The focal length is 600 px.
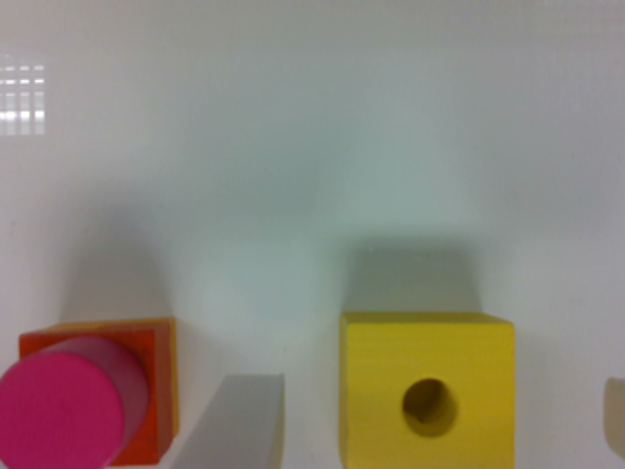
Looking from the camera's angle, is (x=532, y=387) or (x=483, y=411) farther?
(x=532, y=387)

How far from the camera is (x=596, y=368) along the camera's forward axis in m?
0.21

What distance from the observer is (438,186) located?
20.9 cm

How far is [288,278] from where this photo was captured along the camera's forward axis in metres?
0.21

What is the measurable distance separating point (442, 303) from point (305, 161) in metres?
0.07

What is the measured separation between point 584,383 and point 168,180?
160mm

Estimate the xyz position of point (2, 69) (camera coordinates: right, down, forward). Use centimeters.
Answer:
(-10.7, -5.6, 20.8)

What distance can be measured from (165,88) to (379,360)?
11.7 centimetres

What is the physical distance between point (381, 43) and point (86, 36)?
0.10m

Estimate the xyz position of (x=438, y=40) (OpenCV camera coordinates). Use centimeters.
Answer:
(4.3, -6.7, 20.9)

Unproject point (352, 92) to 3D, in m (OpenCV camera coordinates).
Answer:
(0.013, -0.049, 0.209)

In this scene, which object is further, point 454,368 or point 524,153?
point 524,153

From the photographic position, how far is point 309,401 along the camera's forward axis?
0.21 meters

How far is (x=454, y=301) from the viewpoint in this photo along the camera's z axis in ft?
0.68

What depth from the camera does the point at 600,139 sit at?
0.686 ft

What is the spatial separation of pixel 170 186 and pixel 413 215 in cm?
8.5

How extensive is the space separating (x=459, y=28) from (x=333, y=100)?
51 millimetres

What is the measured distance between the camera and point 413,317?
19.3cm

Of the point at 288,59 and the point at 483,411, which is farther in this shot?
the point at 288,59

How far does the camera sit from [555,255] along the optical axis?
209 mm

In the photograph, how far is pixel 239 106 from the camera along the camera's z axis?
208 millimetres
